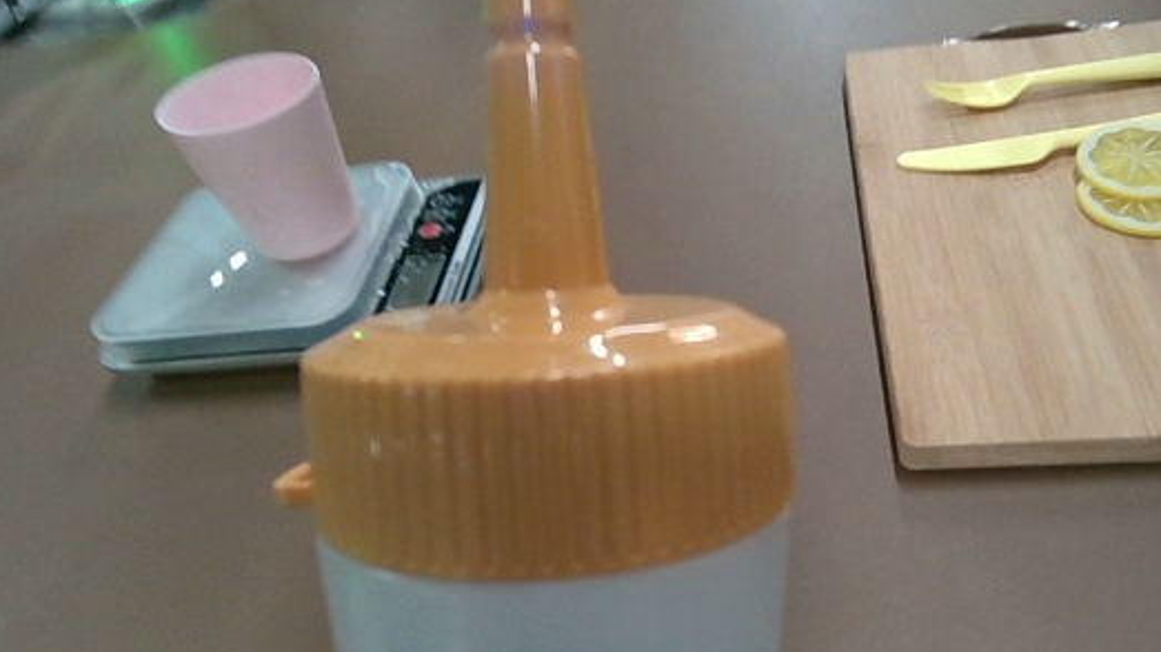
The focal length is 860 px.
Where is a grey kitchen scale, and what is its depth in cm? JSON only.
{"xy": [205, 302], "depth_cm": 43.8}
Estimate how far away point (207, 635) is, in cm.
34.1
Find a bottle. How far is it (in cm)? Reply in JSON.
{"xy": [544, 480], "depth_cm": 6.9}
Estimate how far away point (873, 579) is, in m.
0.316
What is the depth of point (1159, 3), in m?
0.573
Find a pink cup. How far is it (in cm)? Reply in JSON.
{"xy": [274, 176], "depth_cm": 40.2}
